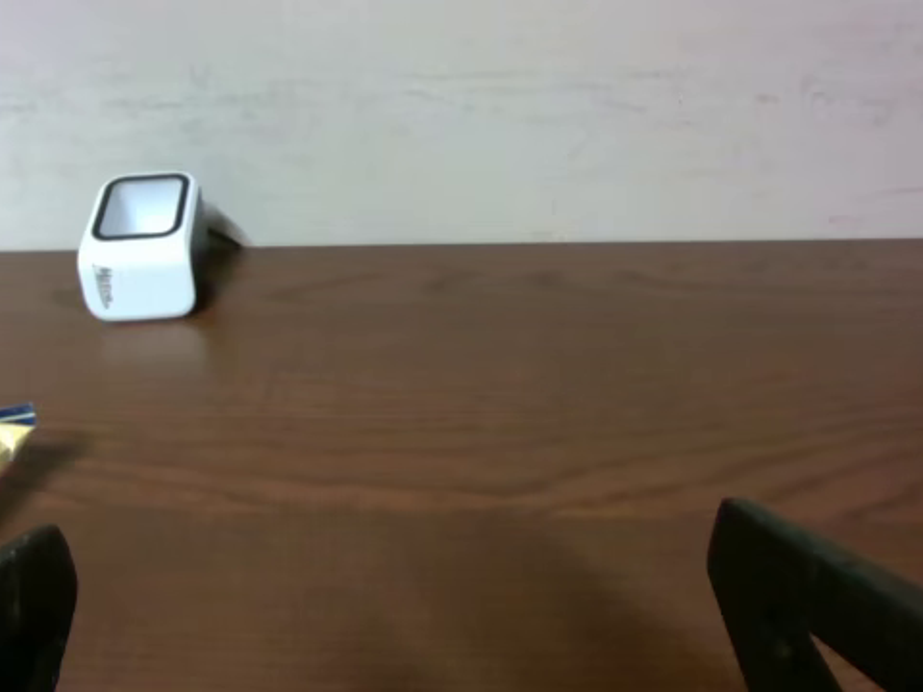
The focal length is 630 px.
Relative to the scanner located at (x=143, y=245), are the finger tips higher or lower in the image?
lower
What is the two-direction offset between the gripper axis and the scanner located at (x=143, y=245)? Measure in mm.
179mm to the left, then 56mm down
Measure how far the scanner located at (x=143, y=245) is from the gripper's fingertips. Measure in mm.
approx. 428mm
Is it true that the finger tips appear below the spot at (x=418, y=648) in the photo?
no
